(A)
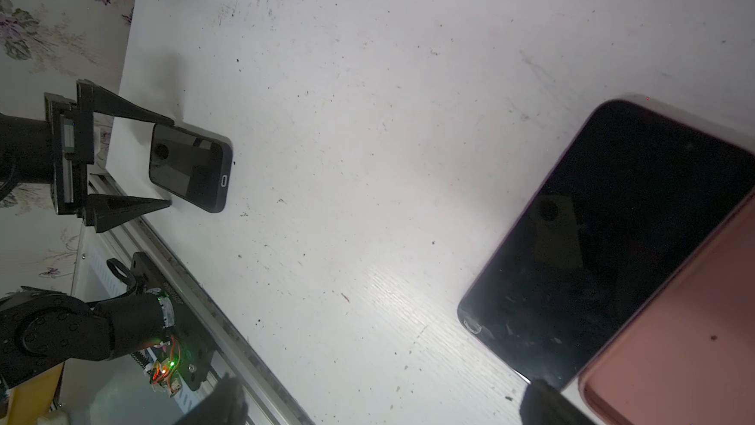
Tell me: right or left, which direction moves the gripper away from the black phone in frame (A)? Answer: Right.
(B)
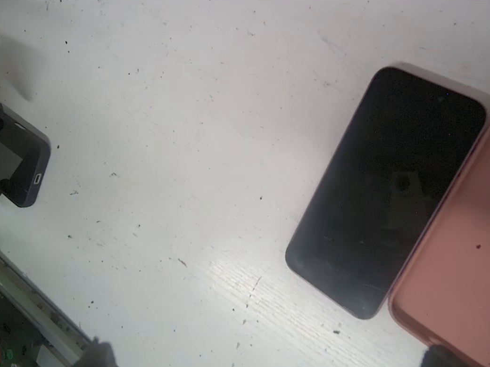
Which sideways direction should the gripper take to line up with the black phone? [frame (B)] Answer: Right.
